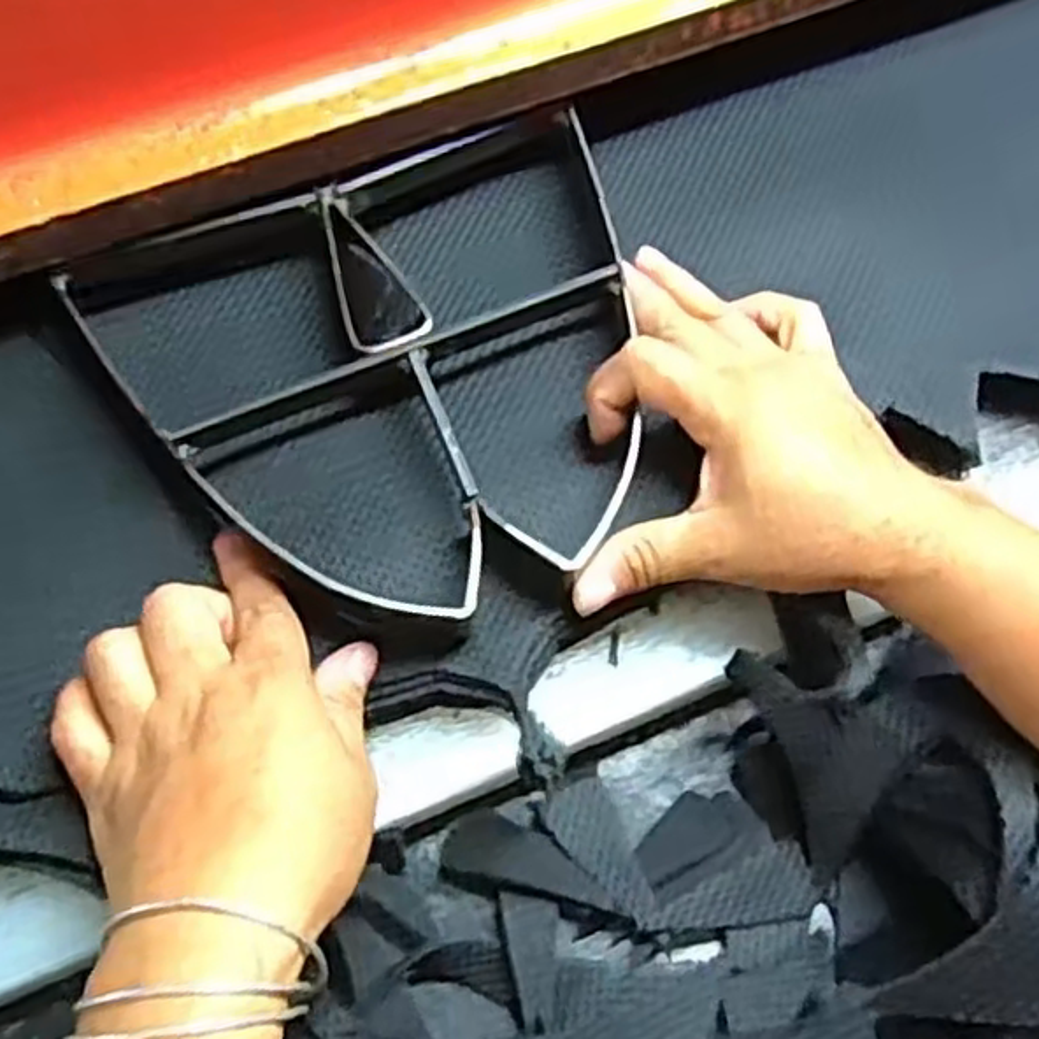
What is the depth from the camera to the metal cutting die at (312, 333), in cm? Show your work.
Edge pixels: (88, 348), (601, 181)
Physical size across the view ~ 20.5 cm
Size in pixels = sqrt((601 - 88)**2 + (348 - 181)**2) = 539 px
Focal length ~ 1080 px
Distance from the camera = focal length * physical size / size in pixels = 1080 * 20.5 / 539 = 41.1 cm
